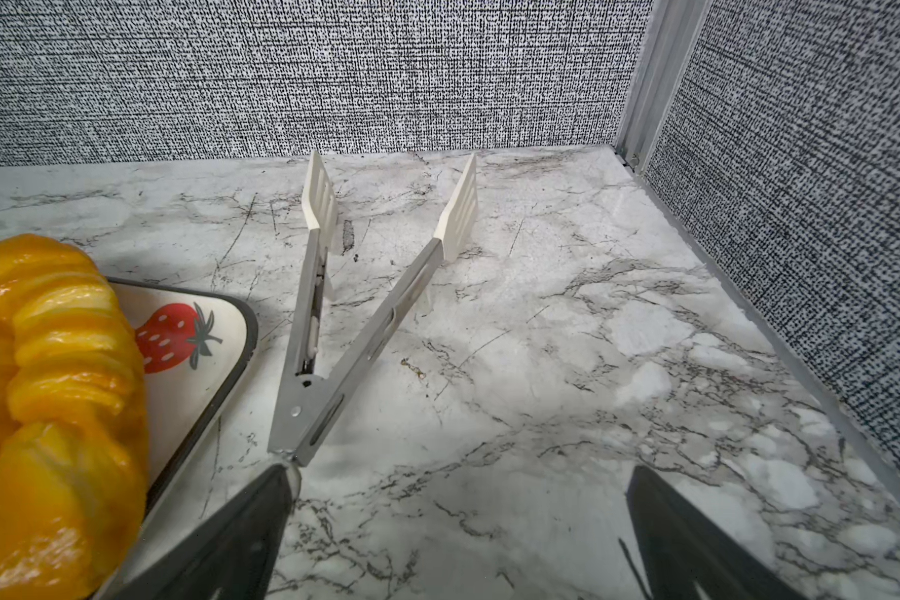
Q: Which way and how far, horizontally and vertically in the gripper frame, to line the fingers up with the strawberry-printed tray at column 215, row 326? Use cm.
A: Left by 15.6cm and down by 3.0cm
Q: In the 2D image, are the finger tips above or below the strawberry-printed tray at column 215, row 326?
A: Below
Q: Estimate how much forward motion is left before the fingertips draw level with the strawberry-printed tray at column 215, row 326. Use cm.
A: Approximately 12.7cm
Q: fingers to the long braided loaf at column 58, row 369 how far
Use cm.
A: Approximately 18.0cm
